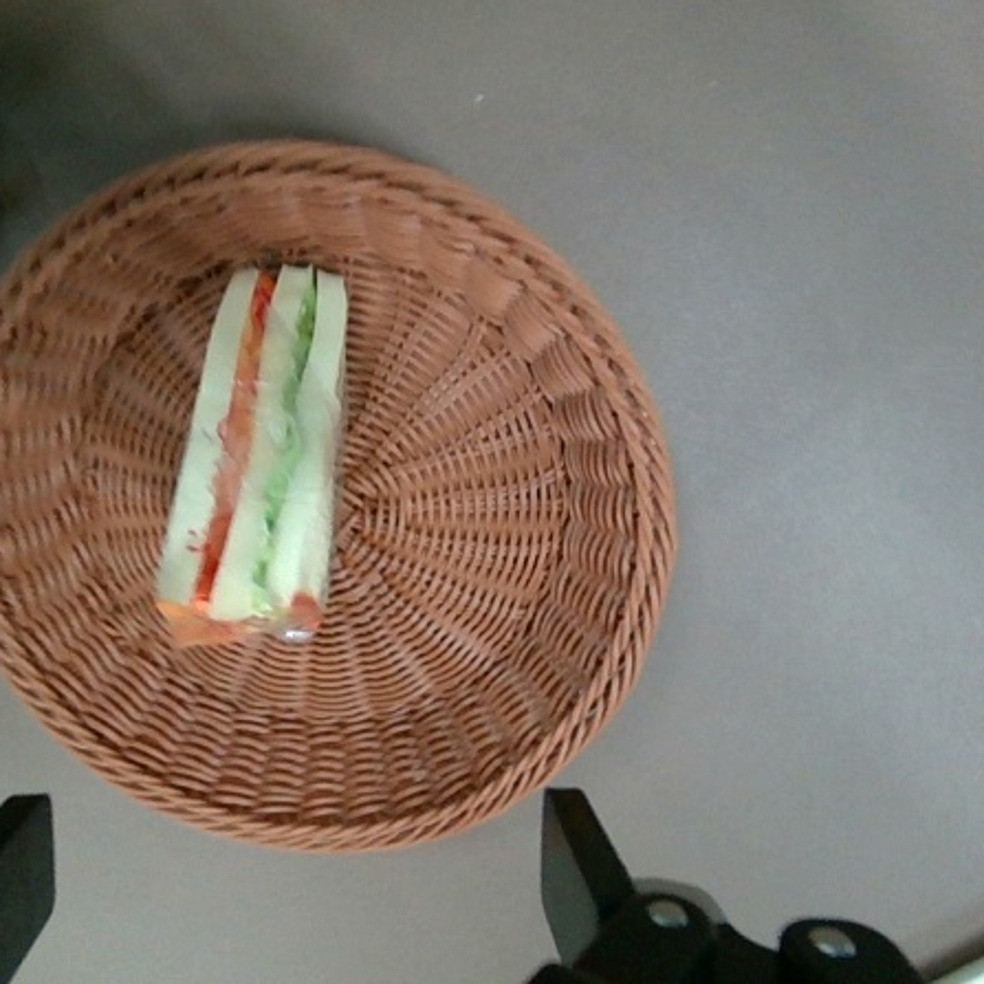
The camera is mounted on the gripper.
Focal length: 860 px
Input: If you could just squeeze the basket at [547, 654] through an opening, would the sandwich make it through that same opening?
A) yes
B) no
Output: A
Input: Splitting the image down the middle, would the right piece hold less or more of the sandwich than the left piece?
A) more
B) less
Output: B
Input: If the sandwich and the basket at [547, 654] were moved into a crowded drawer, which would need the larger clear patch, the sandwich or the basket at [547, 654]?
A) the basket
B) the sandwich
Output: A
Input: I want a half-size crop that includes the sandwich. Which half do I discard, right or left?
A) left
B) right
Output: B
